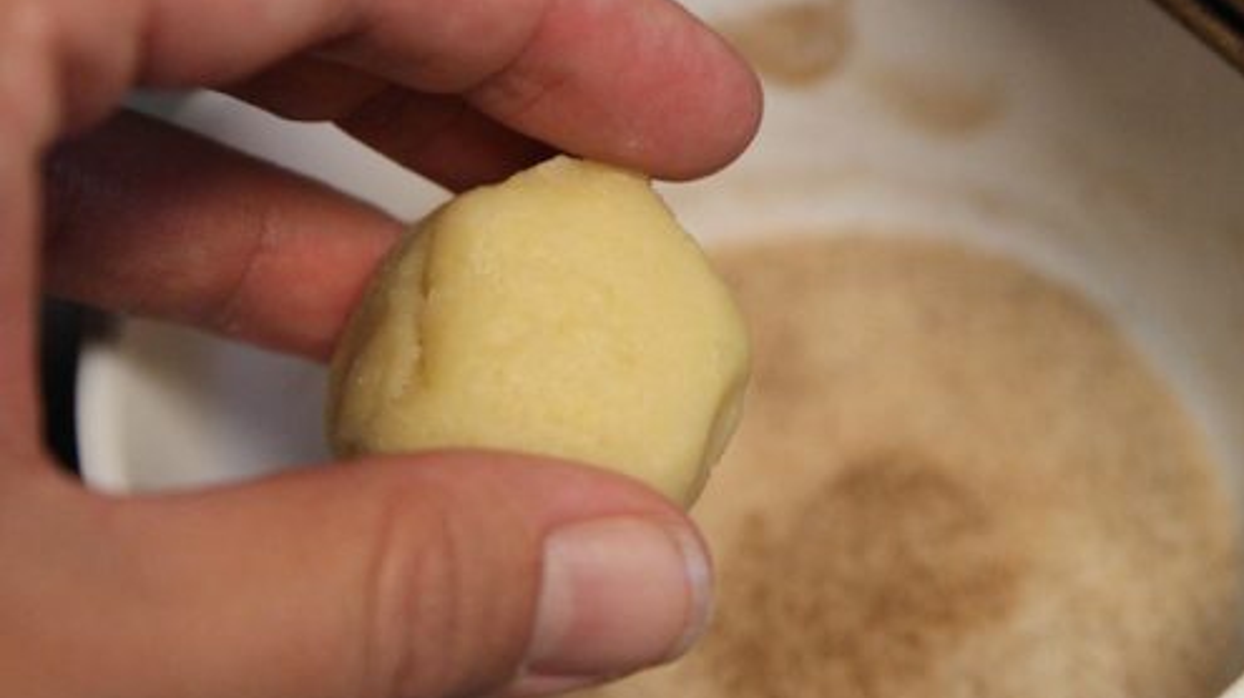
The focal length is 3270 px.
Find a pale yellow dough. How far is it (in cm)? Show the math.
Position in the image: (546, 335)
Opposite edges: (345, 330), (742, 335)
Size in the image = sqrt((742 - 345)^2 + (335 - 330)^2) = 397 px
Real size: about 3.4 cm
Depth = focal length * real size / size in the image = 3270 * 3.4 / 397 = 28.0 cm
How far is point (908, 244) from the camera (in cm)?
37.1
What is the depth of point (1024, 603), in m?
0.333
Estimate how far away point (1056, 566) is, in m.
0.337
